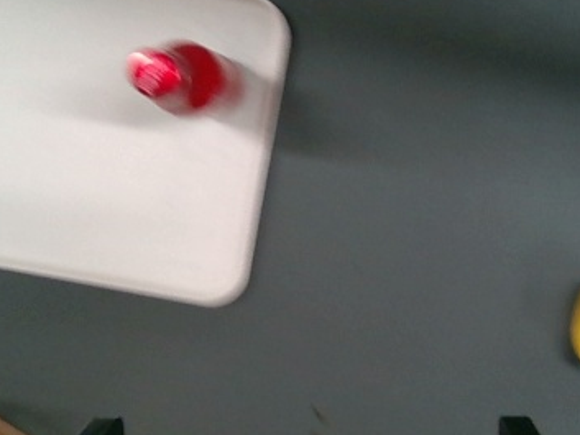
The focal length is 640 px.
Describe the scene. A slightly blurry view looks down on a dark grey surface, with a pale, round-cornered tray at the upper left. A red-capped bottle is seen over the tray. A yellow object is cut off at the right edge, and dark gripper tips show along the bottom.
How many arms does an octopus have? Eight arms.
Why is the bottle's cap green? It isn't green; it's red.
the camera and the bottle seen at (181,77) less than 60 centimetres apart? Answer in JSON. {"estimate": true}
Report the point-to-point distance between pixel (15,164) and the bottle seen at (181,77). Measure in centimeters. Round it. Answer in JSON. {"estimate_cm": 25}
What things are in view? A bottle with a red cap, a pale tray, part of a yellow object, a bit of something tan and two dark gripper tips on a grey surface.
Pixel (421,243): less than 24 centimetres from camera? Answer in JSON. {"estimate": false}
